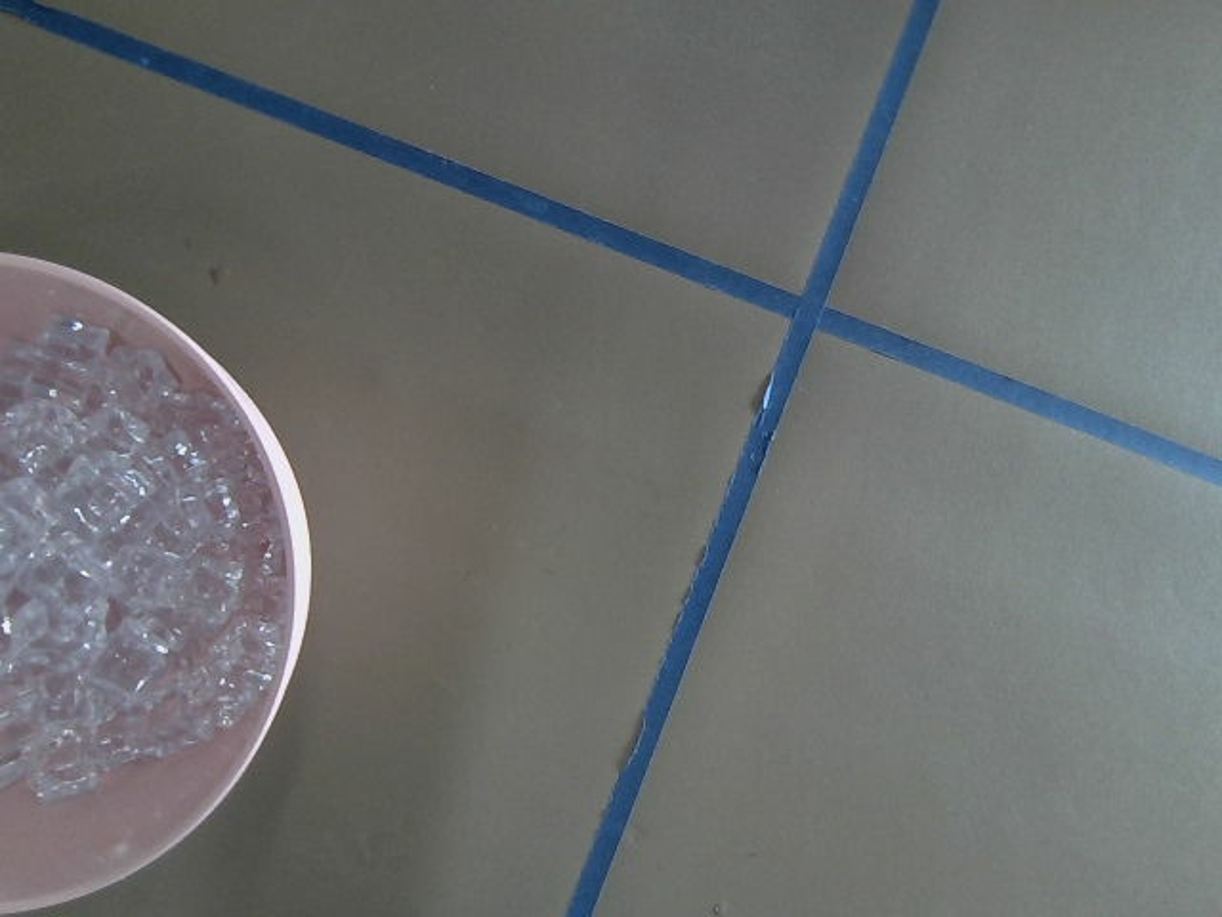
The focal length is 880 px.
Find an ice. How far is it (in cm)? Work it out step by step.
Position in the image: (142, 545)
Edge pixels: (143, 350), (143, 757)
Apparent span = 757 - 350 = 407 px
True span ≈ 15.0 cm
Depth = focal length * true span / apparent span = 880 * 15.0 / 407 = 32.4 cm
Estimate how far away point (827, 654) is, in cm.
37.1
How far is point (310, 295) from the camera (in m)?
0.36
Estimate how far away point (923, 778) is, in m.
0.37
